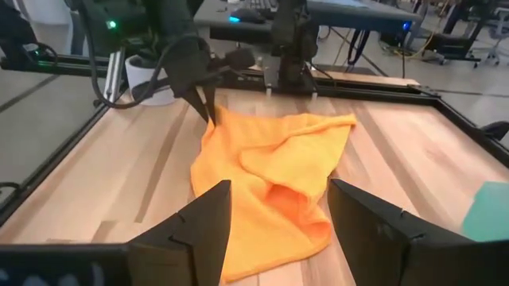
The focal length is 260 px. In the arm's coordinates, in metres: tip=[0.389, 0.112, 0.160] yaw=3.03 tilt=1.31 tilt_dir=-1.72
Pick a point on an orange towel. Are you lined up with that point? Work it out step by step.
Orange towel: pixel (270, 183)
Spot straight below the gripper: below the image
Error right in the image ≈ 0.030 m
Error up in the image ≈ 0.172 m
Image right, in the arm's axes = (cos(yaw), sin(yaw)) = (cos(3.03), sin(3.03)) = (-0.994, 0.111)
Image up, in the arm's axes = (-sin(yaw), cos(yaw)) = (-0.111, -0.994)
Move = error right · image right + error up · image up = 0.030 · (-0.994, 0.111) + 0.172 · (-0.111, -0.994) = (-0.049, -0.168) m
Target = tip + move = (0.389, 0.112) + (-0.049, -0.168) = (0.340, -0.056) m
Length of the move = √((-0.049)² + (-0.168)²) = 0.175 m
Lined up (within 0.02 m)? 0.175 ≥ 0.02, so no
